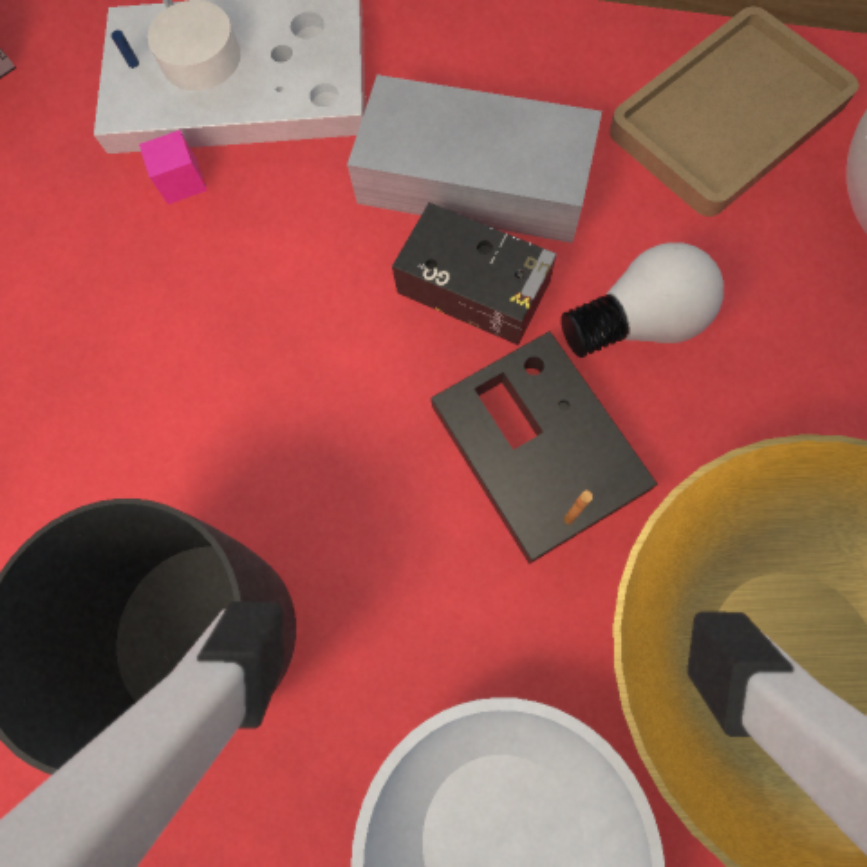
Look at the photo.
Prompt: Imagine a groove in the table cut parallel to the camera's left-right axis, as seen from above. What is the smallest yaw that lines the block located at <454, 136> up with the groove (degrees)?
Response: Approx. 14 degrees

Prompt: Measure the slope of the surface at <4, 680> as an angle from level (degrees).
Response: Approx. 90 degrees

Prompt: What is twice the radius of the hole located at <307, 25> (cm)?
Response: Approx. 2 cm

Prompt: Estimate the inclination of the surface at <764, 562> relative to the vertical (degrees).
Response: Approx. 82 degrees

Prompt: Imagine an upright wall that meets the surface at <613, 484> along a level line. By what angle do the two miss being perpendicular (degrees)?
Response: Approx. 0 degrees

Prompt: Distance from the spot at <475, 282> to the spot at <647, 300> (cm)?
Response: Approx. 9 cm

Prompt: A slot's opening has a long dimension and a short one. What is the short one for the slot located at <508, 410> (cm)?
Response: Approx. 2 cm

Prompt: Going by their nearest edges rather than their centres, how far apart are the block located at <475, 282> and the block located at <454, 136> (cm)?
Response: Approx. 1 cm

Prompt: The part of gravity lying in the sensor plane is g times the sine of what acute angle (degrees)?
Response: Approx. 17 degrees

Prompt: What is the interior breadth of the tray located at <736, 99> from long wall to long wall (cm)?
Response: Approx. 7 cm

